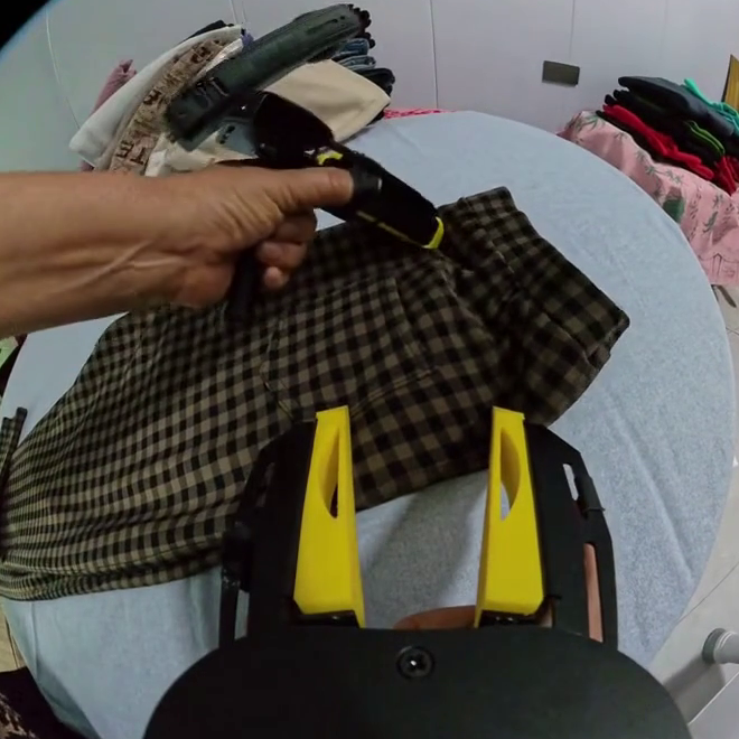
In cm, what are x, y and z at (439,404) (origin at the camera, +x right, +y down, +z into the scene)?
(4.7, 2.3, 20.6)

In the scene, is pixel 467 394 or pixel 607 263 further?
pixel 607 263

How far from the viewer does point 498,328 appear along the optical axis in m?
0.220

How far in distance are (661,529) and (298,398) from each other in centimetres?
29.5

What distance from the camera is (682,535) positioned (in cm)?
12.9

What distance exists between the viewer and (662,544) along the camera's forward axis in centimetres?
13.1

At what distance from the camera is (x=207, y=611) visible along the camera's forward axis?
177 millimetres

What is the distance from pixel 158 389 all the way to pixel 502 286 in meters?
0.338

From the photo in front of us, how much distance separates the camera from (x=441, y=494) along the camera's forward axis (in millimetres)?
193

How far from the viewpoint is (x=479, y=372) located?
21.1 cm

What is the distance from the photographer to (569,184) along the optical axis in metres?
0.429

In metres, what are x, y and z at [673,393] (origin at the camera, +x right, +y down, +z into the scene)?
(0.267, 0.008, 0.193)

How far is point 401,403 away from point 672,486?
0.730ft

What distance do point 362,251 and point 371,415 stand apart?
0.159m

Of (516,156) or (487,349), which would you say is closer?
(487,349)

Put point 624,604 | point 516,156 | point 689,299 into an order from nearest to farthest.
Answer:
point 624,604 < point 689,299 < point 516,156

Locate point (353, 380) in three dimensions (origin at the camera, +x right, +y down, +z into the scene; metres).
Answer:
(-0.012, 0.008, 0.238)

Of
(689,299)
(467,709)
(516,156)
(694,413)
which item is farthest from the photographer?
(516,156)

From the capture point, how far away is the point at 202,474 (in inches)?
8.96

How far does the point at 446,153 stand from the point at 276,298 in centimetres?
51.0

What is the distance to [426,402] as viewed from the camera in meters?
0.209

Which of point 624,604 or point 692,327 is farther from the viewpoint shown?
point 692,327

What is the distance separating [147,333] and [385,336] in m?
0.293
